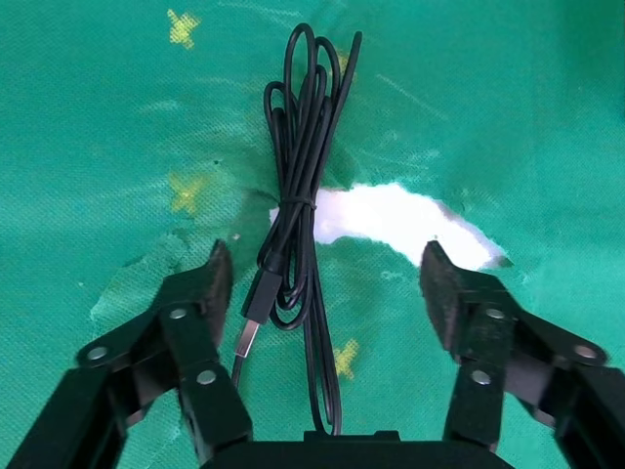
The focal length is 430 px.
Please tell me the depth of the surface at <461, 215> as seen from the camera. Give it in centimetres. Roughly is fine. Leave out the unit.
20
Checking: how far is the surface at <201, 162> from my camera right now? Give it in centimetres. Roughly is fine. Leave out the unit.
17
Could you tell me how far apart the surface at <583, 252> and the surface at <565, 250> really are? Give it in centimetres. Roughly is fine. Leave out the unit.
1
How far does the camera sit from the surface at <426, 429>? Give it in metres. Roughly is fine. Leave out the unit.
0.19
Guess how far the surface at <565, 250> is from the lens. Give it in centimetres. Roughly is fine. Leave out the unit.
21
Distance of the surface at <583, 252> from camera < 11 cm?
no
